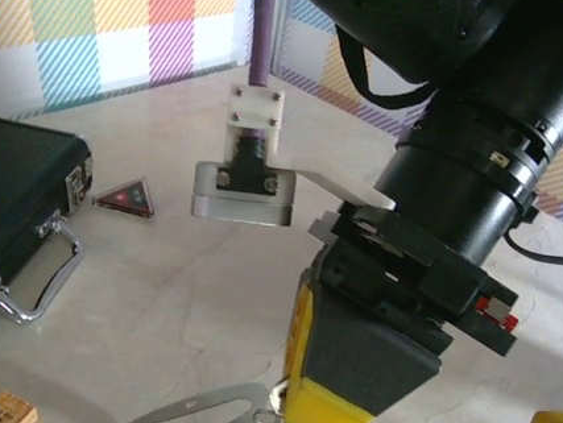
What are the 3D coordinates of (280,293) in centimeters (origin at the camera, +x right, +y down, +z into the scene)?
(-0.2, 7.5, 46.9)

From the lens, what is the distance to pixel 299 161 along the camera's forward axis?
20.2 centimetres

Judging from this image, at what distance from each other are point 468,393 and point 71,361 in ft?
1.018

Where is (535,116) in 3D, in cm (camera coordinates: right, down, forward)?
(9.6, -3.6, 20.2)

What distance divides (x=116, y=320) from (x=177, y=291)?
60 mm

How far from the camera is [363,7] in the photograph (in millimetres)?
190

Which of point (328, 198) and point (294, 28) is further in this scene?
point (294, 28)

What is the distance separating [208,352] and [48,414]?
0.123m

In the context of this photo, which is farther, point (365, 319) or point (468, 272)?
point (365, 319)

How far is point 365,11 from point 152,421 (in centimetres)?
29.0

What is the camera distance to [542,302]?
1.707ft

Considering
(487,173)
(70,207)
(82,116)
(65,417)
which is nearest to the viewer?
(487,173)

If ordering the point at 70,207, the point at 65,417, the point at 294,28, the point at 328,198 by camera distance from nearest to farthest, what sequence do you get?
the point at 65,417
the point at 70,207
the point at 328,198
the point at 294,28

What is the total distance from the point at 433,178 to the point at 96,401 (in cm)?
27.6

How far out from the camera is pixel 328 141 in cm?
73.1

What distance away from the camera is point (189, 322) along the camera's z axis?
1.385 feet

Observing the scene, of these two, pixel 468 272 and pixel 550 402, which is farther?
pixel 550 402

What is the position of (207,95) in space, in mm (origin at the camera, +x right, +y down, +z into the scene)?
(-113, -175, 792)

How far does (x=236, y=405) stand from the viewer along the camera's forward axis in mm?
367

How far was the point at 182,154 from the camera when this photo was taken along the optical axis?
640mm

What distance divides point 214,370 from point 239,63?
0.690 m

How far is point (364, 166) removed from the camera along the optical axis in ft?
2.261

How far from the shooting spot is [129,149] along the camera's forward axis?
0.629 metres
